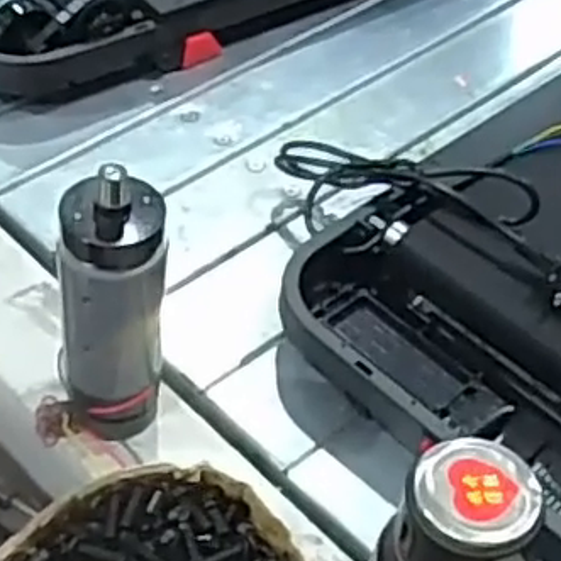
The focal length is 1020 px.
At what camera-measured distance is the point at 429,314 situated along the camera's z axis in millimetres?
871

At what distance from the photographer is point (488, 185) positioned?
0.864 metres

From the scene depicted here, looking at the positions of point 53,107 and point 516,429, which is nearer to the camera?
point 516,429

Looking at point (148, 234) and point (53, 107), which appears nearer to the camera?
point (148, 234)

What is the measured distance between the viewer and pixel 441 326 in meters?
0.858

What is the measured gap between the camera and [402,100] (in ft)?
3.644

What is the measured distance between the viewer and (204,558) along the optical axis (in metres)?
0.516

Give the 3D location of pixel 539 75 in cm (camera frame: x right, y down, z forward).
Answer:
(26.5, -21.0, 109.4)

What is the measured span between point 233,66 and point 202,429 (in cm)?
47.7

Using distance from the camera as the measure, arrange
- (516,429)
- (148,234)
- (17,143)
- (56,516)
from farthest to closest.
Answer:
(17,143), (516,429), (148,234), (56,516)

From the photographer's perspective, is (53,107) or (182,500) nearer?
(182,500)

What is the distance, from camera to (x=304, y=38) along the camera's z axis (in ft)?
3.815

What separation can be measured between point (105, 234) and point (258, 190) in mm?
354

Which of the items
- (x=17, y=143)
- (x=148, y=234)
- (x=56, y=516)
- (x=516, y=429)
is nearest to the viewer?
(x=56, y=516)

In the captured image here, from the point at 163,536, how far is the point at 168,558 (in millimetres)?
12

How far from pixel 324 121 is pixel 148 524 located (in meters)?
0.627

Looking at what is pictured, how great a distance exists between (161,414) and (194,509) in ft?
0.884

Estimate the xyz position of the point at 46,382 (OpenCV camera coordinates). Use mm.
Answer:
(-188, 82, 801)

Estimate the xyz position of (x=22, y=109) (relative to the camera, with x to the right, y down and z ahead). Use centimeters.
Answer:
(-26.9, -17.8, 105.1)

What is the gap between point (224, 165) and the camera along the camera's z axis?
101.2cm

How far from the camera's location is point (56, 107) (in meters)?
1.060

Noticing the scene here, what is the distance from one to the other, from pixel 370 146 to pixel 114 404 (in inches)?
17.18

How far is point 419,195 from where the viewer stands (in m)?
0.888
